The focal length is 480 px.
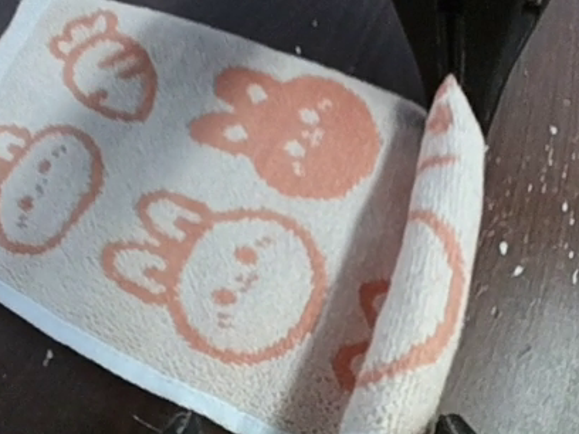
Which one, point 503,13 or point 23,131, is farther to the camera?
point 23,131

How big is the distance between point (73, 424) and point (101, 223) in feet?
0.214

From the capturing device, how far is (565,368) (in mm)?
136

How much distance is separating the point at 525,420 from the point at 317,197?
99mm

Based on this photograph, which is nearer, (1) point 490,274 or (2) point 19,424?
(2) point 19,424

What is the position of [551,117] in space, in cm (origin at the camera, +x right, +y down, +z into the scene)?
(11.8, -4.4, 18.9)

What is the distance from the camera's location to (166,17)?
18.7cm

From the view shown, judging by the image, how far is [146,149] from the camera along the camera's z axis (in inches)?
6.32

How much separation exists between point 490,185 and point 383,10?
110 millimetres

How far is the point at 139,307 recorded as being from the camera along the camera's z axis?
0.138 m

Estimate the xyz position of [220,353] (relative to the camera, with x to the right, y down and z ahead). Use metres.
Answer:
(-0.020, 0.039, 0.133)

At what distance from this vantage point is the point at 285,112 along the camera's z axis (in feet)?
0.550

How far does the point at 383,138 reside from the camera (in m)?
0.164

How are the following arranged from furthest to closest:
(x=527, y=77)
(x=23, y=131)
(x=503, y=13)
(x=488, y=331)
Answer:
(x=527, y=77) > (x=23, y=131) > (x=488, y=331) > (x=503, y=13)

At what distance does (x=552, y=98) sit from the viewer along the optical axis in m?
0.195

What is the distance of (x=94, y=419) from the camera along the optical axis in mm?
129

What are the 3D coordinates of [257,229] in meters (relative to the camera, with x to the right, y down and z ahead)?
(-0.010, 0.004, 0.149)

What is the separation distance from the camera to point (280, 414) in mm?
127

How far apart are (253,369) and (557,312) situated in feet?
0.341

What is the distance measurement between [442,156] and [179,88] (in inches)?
3.91

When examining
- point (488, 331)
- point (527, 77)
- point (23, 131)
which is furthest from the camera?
point (527, 77)

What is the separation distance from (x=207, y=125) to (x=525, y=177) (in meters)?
0.124
